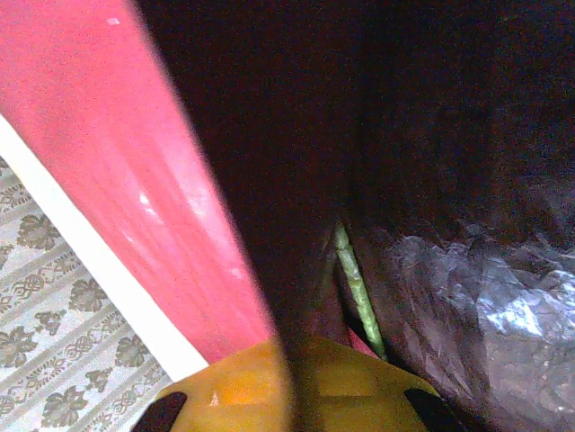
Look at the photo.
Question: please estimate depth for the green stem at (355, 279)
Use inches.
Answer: around 5.1 inches

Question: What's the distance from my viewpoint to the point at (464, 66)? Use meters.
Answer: around 0.069 meters

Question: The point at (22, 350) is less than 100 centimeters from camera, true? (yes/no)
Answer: yes

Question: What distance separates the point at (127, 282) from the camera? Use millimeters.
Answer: around 421 millimeters

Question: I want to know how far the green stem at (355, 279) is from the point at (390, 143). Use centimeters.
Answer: around 5.8 centimeters

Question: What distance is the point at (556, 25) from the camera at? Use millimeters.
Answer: around 57 millimeters

